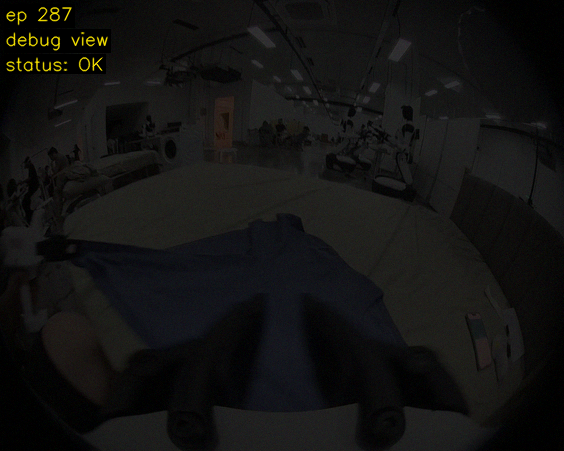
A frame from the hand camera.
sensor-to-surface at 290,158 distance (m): 4.90
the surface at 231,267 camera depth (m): 0.31
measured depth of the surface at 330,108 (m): 6.49
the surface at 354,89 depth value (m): 5.81
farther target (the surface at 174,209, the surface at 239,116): surface at 239,116
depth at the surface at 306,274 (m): 0.28
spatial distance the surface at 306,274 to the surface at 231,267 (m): 0.14
